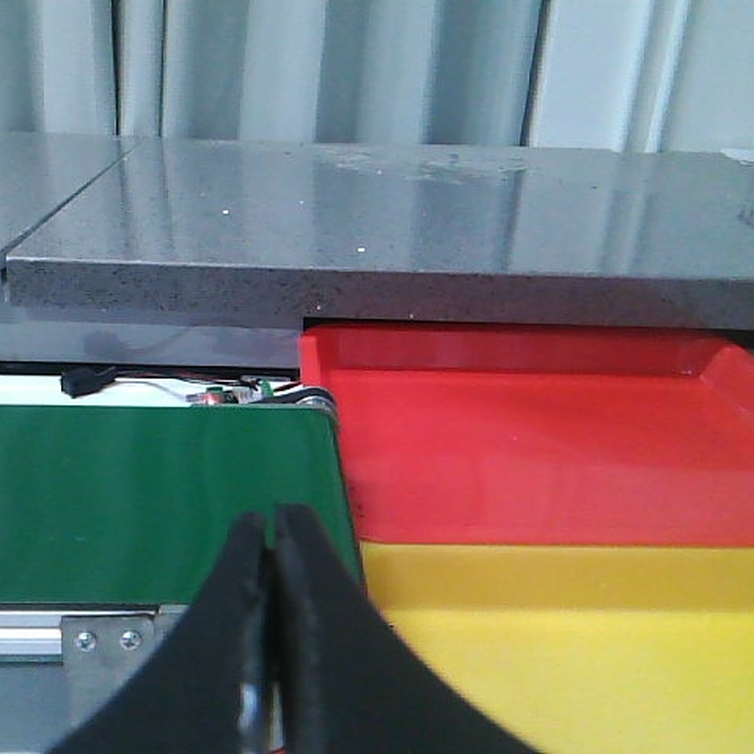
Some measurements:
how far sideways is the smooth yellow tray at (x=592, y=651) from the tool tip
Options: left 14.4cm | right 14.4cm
right 14.4cm
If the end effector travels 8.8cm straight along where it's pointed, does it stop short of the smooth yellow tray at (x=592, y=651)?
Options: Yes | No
Yes
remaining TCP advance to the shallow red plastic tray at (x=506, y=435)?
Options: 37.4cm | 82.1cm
37.4cm
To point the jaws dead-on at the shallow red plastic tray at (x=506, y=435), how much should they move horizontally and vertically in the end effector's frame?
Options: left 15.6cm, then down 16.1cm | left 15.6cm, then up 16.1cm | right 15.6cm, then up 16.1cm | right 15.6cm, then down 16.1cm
right 15.6cm, then down 16.1cm
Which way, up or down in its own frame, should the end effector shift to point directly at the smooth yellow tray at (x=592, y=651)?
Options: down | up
down
